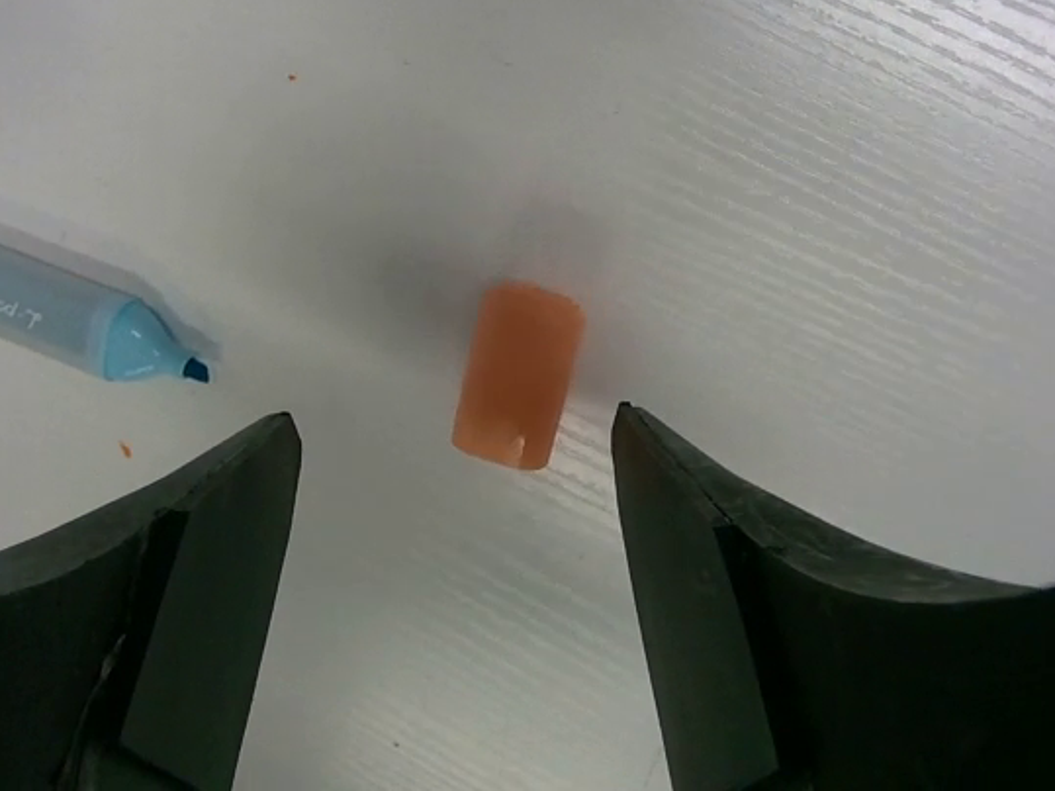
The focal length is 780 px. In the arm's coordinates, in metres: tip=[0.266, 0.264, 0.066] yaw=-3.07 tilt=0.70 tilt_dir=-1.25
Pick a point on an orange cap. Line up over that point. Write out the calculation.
Orange cap: pixel (527, 339)
Going straight down, the gripper lands at: (493, 374)
Error right in the image ≈ 0.008 m
Error up in the image ≈ 0.008 m
Image right, in the arm's axes = (cos(yaw), sin(yaw)) = (cos(-3.07), sin(-3.07)) = (-0.997, -0.072)
Image up, in the arm's axes = (-sin(yaw), cos(yaw)) = (0.072, -0.997)
Move = error right × image right + error up × image up = 0.008 × (-0.997, -0.072) + 0.008 × (0.072, -0.997) = (-0.007, -0.009) m
Goal = tip + move = (0.266, 0.264) + (-0.007, -0.009) = (0.259, 0.255) m
Distance to move = √((-0.007)² + (-0.009)²) = 0.011 m
Lined up before moving (within 0.02 m)? 0.011 < 0.02, so yes
